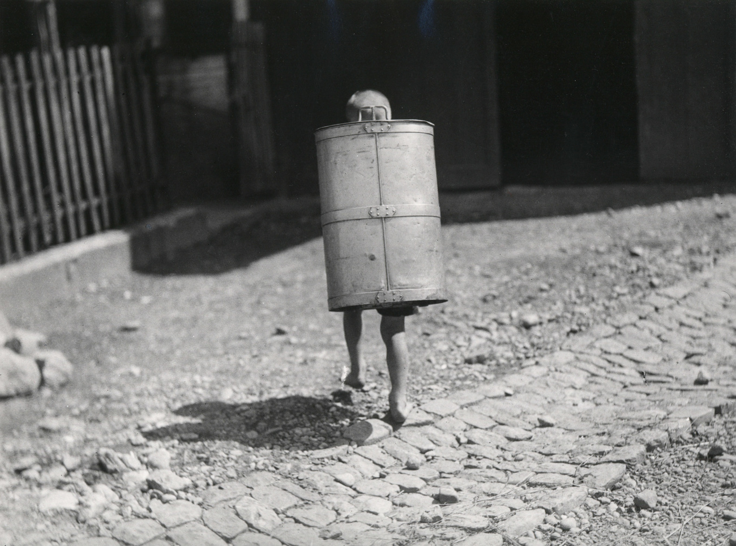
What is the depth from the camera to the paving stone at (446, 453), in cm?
373.2
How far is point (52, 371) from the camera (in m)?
4.699
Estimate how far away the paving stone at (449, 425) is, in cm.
397.1
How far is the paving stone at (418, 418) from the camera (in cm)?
399.8
